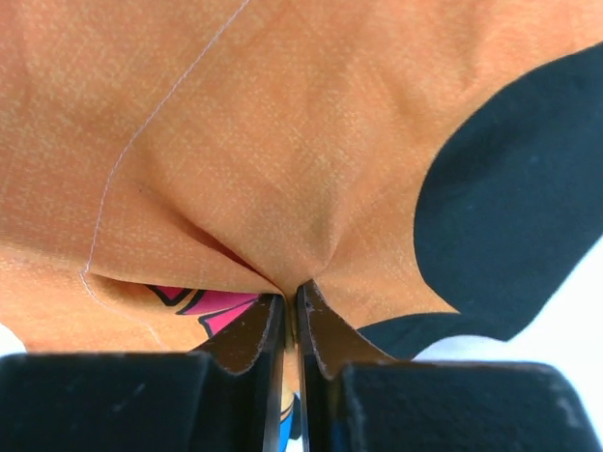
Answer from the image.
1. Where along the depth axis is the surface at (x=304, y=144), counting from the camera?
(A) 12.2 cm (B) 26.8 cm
(A)
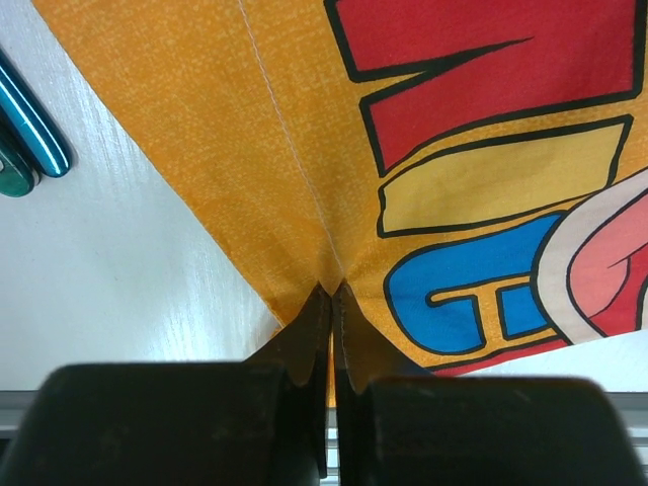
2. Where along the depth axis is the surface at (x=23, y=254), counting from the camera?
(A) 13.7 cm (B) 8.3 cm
(A)
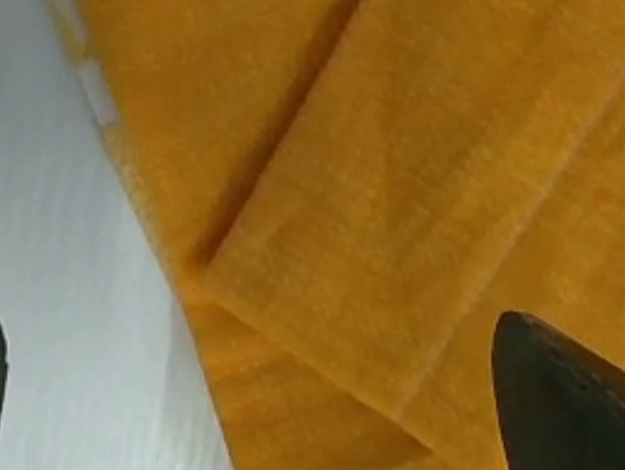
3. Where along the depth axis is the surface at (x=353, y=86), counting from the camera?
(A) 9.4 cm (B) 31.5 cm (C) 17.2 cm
(C)
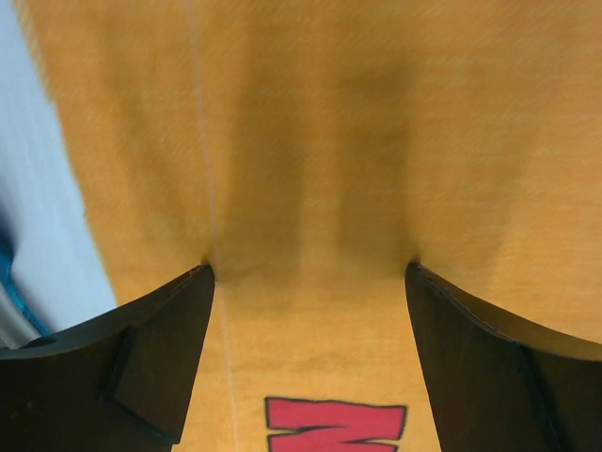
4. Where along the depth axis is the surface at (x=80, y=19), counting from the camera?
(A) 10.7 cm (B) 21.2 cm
(A)
